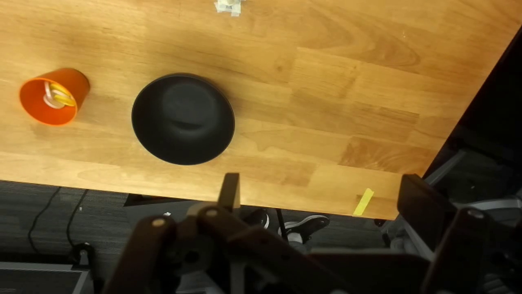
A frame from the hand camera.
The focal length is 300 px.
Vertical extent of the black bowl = 2.3 inches
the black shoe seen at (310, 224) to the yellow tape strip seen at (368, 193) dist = 45.3 inches
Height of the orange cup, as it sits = 3.0 inches
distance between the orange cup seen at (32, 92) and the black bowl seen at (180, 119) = 8.9 inches
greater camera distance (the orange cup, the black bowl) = the black bowl
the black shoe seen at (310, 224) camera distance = 71.9 inches
